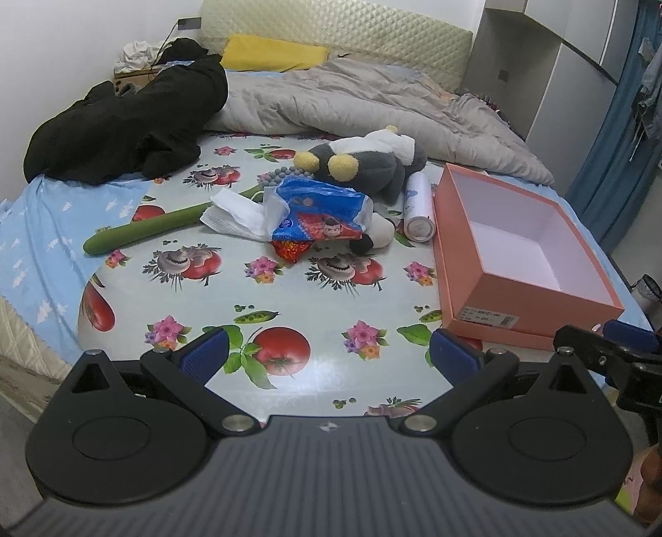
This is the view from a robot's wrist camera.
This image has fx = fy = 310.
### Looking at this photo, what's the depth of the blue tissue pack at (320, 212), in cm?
It's about 46.8 centimetres away.

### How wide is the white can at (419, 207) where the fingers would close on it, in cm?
That'd be about 5.7 centimetres.

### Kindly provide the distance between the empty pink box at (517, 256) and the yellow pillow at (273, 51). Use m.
roughly 1.706 metres

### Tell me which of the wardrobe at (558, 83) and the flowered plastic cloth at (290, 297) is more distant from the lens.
The farther one is the wardrobe.

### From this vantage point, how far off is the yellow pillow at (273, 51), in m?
It's roughly 1.515 metres from the lens.

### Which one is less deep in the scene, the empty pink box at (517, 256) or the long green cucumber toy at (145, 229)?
The long green cucumber toy is nearer the lens.

